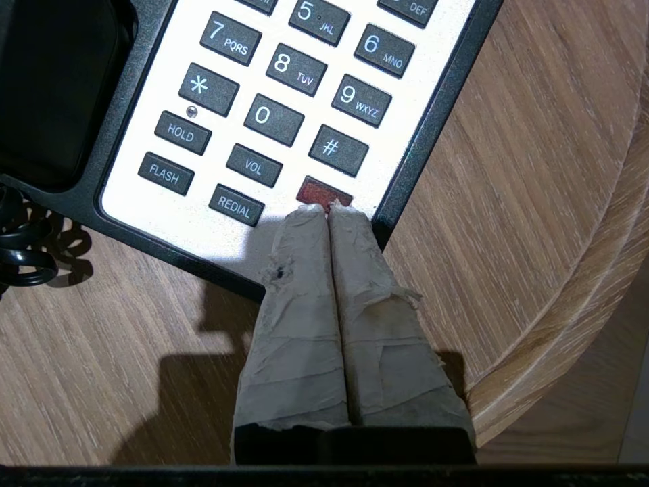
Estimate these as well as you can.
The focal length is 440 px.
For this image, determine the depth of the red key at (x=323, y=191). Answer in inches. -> 5.0 inches
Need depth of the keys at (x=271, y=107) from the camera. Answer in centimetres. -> 12.2 centimetres
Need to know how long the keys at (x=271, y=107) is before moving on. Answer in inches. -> 0.6 inches
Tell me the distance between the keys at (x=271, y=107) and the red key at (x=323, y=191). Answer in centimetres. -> 2.8 centimetres
